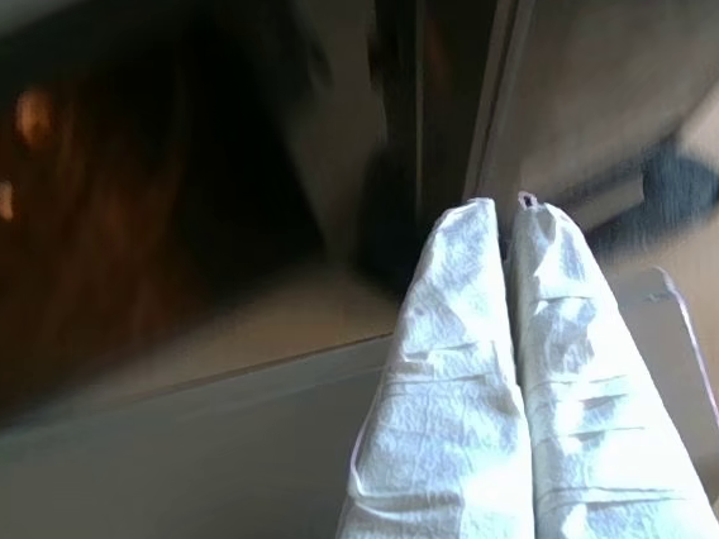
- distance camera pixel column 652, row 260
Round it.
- Maybe 39 centimeters.
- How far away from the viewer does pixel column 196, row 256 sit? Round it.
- It's about 38 centimeters away.
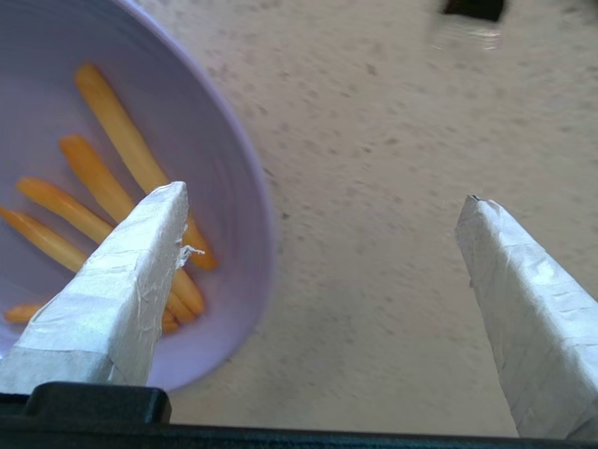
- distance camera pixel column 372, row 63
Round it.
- Maybe 14 centimeters.
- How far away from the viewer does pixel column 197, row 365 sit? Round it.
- It's about 20 centimeters away.
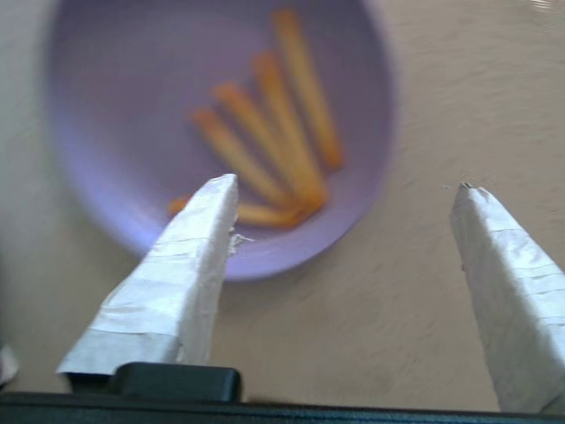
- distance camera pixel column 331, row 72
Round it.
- Maybe 22 centimeters.
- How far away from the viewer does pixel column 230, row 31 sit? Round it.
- It's about 22 centimeters away.
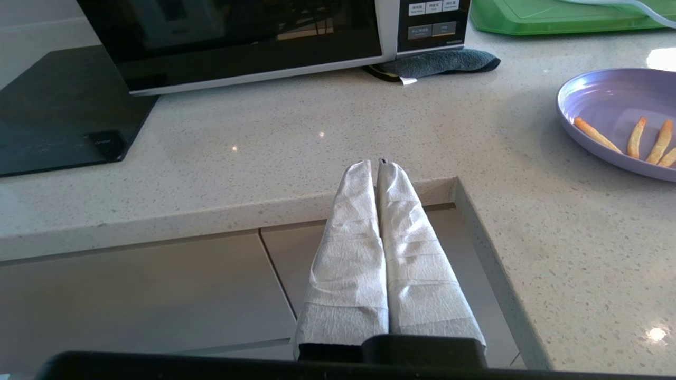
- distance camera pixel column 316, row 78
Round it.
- Maybe 49 centimeters.
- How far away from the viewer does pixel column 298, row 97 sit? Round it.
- It's about 46 centimeters away.
